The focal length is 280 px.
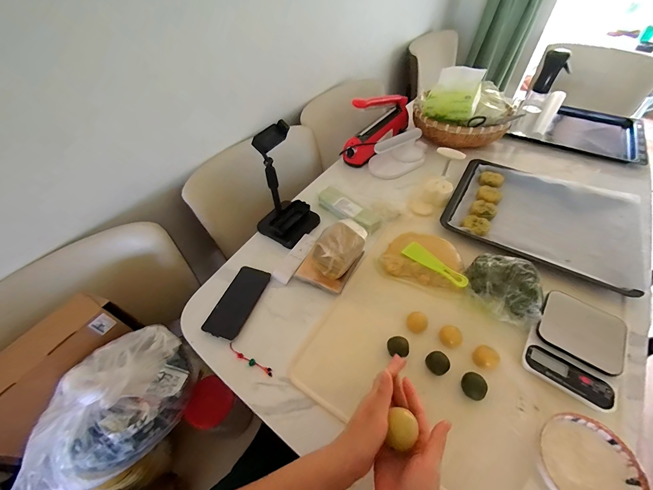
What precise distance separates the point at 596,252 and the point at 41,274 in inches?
45.05

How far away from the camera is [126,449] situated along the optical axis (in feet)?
1.492

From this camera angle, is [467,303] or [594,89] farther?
[594,89]

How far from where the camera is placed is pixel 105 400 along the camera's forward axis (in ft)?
1.490

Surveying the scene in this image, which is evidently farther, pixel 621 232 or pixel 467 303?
pixel 621 232

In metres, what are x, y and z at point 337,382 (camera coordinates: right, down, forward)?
(0.019, 0.238, 0.488)

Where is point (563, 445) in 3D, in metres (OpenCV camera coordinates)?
(0.326, 0.276, 0.388)

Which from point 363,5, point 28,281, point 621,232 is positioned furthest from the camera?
point 363,5

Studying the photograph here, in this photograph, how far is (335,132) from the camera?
1.003 metres

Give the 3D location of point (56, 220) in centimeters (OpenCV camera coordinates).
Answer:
(-53.7, -4.9, 56.1)

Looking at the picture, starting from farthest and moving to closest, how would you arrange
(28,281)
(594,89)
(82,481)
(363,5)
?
(594,89) > (363,5) > (28,281) > (82,481)

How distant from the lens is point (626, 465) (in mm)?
365

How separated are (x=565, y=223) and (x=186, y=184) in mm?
932

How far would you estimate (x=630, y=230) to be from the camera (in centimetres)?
62.0

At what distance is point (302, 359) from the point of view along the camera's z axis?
0.518 meters

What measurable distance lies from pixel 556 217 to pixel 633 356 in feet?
1.072

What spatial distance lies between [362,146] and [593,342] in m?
0.685

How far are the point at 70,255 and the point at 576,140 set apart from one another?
1.412 meters

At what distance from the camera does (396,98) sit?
880 mm

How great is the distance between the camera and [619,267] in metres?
0.580

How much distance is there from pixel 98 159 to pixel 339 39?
0.911 meters

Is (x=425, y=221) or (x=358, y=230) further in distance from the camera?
(x=425, y=221)

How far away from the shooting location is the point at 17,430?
0.489 meters
